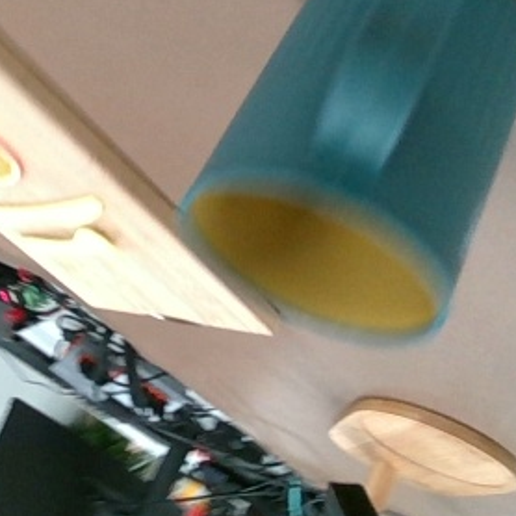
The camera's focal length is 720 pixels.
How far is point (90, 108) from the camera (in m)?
0.400
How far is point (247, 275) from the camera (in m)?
0.256
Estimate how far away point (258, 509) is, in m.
1.233
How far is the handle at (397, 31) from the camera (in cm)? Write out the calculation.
Real span ≈ 2.0 cm
Edges: (366, 17), (438, 50)
Span in pixels = sqrt((438 - 366)^2 + (50 - 17)^2) = 79 px
Depth = focal length * real span / span in pixels = 720 * 2.0 / 79 = 18.2 cm
